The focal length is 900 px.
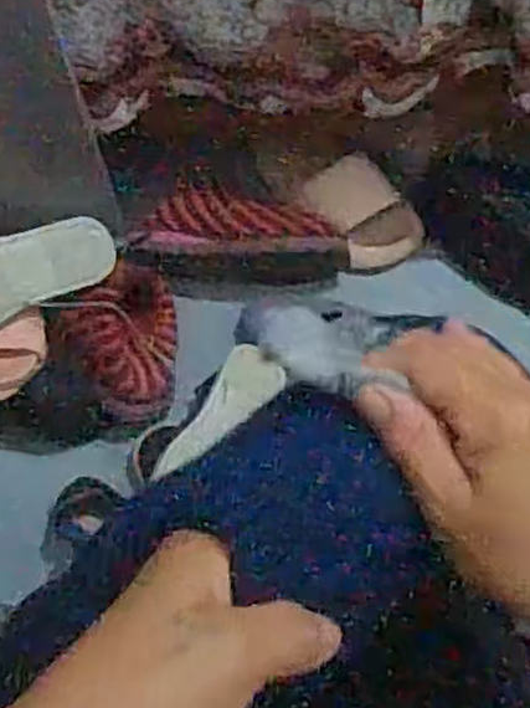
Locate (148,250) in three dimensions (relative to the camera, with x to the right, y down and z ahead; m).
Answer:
(-0.118, -0.105, 0.908)

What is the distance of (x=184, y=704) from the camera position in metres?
0.280

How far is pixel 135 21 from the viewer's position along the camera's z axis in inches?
29.58

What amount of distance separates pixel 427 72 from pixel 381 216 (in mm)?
185

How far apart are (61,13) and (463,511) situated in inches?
22.40

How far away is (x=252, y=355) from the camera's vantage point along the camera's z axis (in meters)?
0.955

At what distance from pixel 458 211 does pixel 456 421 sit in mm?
653

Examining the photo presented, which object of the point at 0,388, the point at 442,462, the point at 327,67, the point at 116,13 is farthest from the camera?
the point at 0,388

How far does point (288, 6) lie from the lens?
75.6 centimetres

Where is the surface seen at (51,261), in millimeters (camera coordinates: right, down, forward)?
(-212, -92, 890)

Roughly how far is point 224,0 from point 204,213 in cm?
23.1

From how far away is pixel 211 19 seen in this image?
0.754 metres

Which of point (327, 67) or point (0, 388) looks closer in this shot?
point (327, 67)

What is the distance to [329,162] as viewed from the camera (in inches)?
36.61

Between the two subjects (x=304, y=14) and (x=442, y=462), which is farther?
(x=304, y=14)

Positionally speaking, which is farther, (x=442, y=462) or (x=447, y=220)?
(x=447, y=220)

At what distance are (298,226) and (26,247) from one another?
27.8cm

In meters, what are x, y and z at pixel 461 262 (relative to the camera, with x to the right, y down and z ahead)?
(0.208, -0.097, 0.963)

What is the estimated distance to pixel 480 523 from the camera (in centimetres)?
33.5

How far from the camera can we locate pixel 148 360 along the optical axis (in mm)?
925

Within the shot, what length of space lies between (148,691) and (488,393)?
6.21 inches

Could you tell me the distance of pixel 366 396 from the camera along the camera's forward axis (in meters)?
0.346

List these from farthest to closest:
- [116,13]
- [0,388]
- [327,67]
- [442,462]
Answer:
[0,388], [327,67], [116,13], [442,462]
